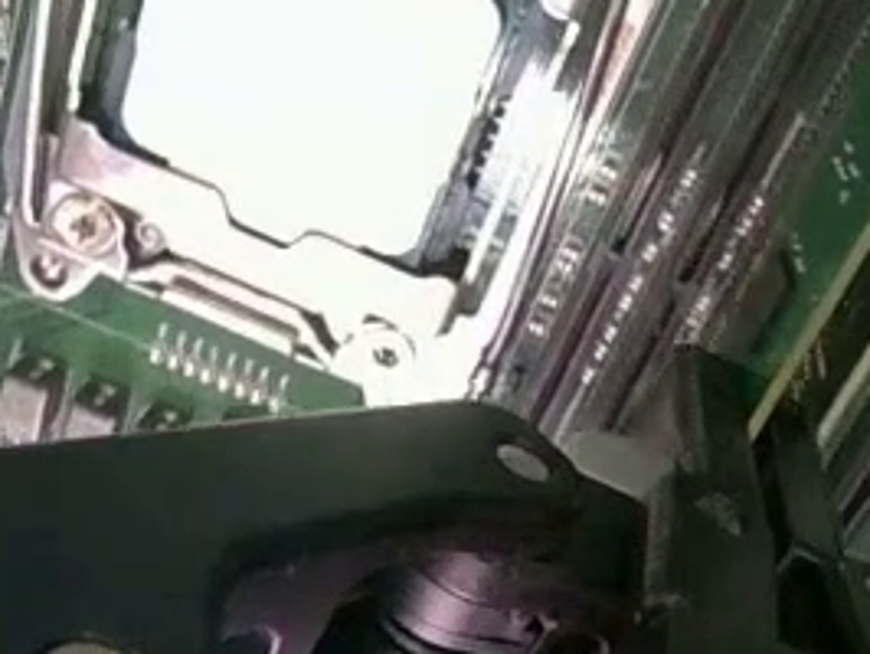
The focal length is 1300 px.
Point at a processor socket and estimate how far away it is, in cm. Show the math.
Pixel: (325, 70)
Endpoints: (35, 24), (617, 91)
Size in pixels = √((617 − 35)² + (91 − 24)²) = 586 px
Actual size ≈ 7.8 cm
Depth = focal length × actual size / size in pixels = 1300 × 7.8 / 586 = 17.3 cm
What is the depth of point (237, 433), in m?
0.099
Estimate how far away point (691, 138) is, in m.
0.176
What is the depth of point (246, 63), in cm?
16.9
